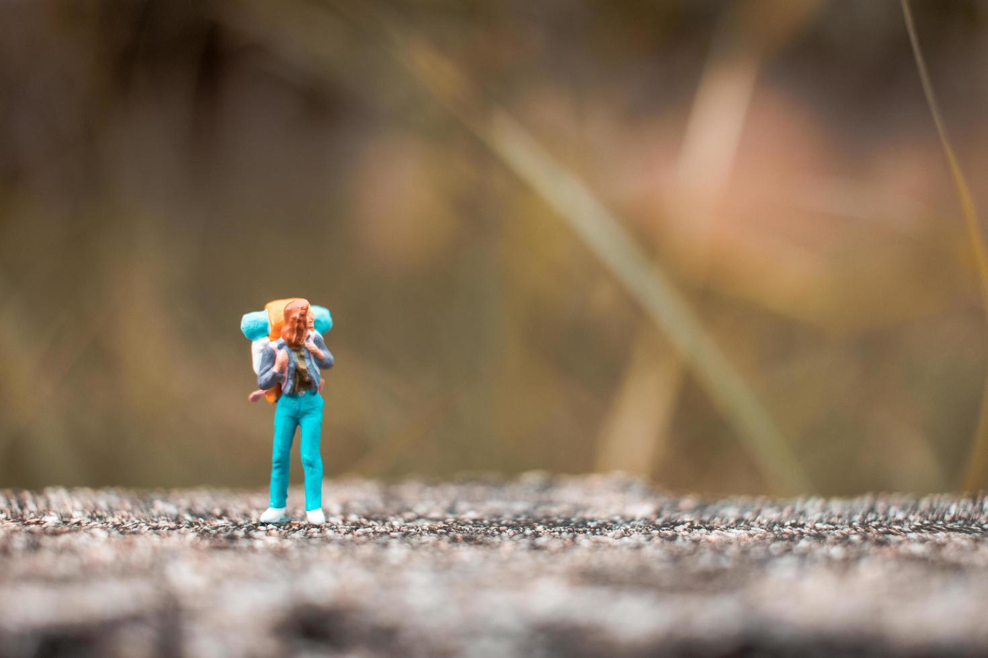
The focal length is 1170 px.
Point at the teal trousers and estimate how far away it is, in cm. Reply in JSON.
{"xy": [309, 447], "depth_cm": 10.4}
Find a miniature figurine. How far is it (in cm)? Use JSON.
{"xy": [292, 393], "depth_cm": 10.4}
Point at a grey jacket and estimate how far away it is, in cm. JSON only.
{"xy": [290, 371], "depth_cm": 10.3}
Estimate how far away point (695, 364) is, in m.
0.154
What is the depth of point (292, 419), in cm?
10.4
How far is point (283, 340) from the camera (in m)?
0.104
